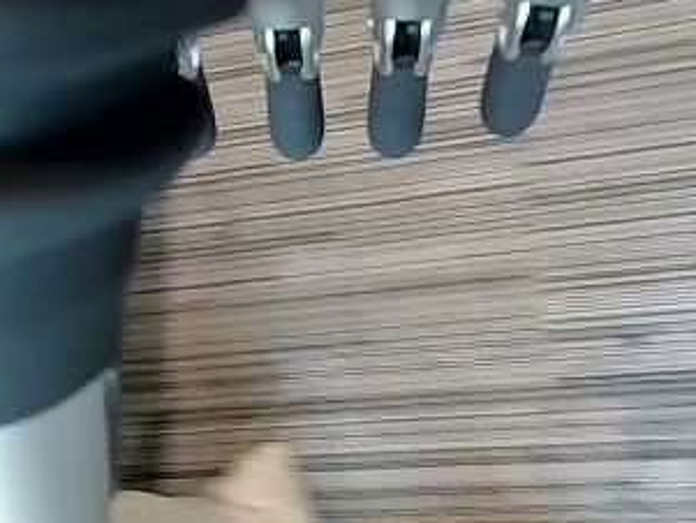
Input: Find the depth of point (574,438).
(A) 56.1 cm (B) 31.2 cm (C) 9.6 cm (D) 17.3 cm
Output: (A) 56.1 cm
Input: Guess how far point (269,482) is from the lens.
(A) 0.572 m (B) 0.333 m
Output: (A) 0.572 m
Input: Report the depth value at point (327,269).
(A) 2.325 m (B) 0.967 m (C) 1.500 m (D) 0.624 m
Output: (D) 0.624 m
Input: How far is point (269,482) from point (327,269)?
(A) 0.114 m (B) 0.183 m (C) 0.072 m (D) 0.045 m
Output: (B) 0.183 m
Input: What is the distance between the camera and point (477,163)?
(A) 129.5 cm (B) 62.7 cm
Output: (B) 62.7 cm
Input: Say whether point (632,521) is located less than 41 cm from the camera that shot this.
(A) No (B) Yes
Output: (A) No
